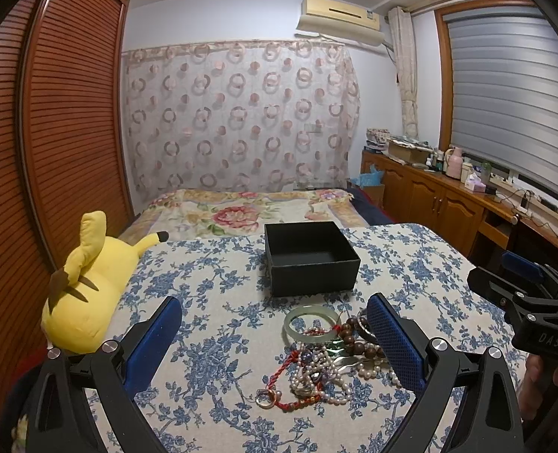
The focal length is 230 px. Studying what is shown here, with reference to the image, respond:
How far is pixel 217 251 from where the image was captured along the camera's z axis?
0.430m

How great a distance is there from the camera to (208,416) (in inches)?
6.30

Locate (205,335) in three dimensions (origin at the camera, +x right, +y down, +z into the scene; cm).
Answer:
(-9.2, 13.6, 25.5)

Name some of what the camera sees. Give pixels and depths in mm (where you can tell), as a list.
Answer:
- red cord (286, 389)
- pale green bangle (311, 324)
- desk (215, 299): 313 mm
- small ring (265, 396)
- black box (313, 273): 307 mm
- yellow plush toy (88, 277): 438 mm

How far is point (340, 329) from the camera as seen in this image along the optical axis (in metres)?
0.247

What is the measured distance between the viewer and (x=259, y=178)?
2219 mm

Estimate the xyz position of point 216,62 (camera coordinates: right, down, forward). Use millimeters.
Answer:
(-556, -1500, 1657)

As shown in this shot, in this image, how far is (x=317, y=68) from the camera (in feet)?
5.977

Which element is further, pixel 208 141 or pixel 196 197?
pixel 208 141

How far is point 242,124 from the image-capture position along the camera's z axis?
6.445 ft

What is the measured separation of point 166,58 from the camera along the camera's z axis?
4.990ft

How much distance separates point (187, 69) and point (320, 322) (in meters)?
2.246

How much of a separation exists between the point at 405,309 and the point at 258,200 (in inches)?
48.61

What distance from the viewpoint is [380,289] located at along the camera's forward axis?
33.2 centimetres

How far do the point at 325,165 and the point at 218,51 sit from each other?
1.549m

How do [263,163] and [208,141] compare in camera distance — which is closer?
[208,141]

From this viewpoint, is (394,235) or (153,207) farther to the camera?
(153,207)

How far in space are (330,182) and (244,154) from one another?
91.4 centimetres
